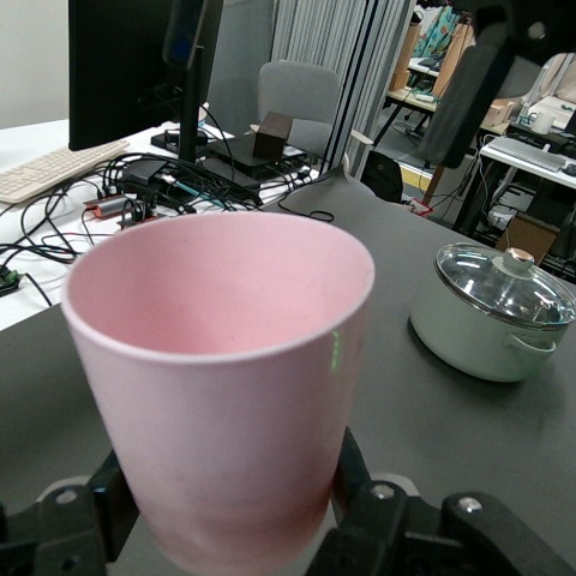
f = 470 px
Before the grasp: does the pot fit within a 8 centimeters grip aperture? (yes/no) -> no
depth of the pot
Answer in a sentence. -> The range from the camera to the pot is 69.1 centimeters.
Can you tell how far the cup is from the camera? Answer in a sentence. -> In this image, the depth of the cup is roughly 7.5 centimeters.
